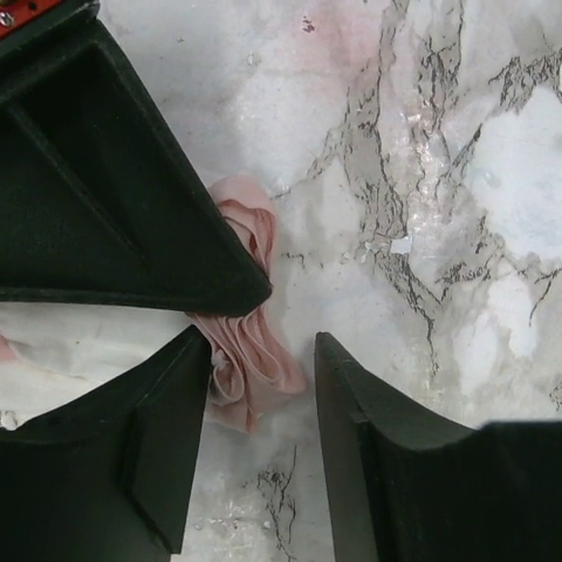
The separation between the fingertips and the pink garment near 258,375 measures 10 mm.
